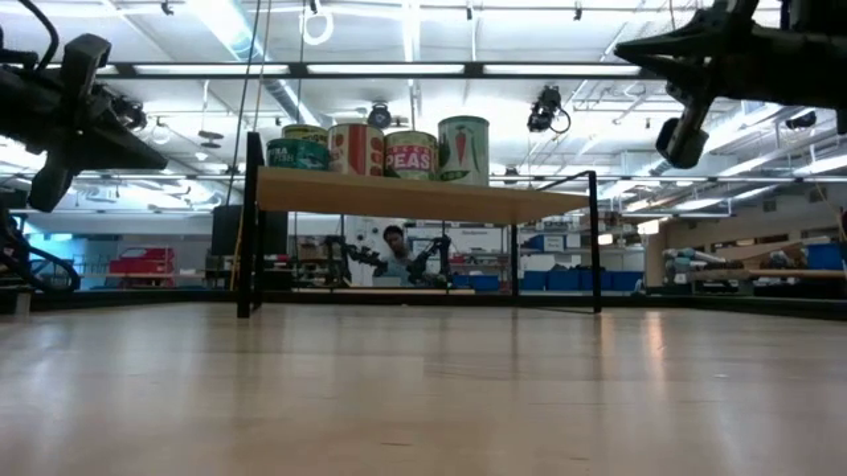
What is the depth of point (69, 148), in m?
0.42
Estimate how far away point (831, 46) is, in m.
0.34
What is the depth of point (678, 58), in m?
0.43
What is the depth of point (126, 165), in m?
0.44
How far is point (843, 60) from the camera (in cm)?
33.7
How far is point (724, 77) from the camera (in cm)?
37.2
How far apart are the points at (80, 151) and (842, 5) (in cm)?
68.2
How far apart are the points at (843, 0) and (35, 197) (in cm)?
74.2
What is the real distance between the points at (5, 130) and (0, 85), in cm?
3.9
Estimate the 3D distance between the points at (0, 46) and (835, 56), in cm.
73.2
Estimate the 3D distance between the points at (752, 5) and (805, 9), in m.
0.07
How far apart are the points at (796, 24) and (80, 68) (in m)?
0.62
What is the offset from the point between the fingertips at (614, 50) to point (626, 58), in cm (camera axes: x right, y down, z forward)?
0.8, 0.9, -0.5
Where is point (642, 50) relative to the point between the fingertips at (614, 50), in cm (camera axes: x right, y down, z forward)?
1.7, 0.5, -1.2
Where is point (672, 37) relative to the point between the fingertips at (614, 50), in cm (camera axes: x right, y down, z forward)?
3.9, -0.3, -1.9
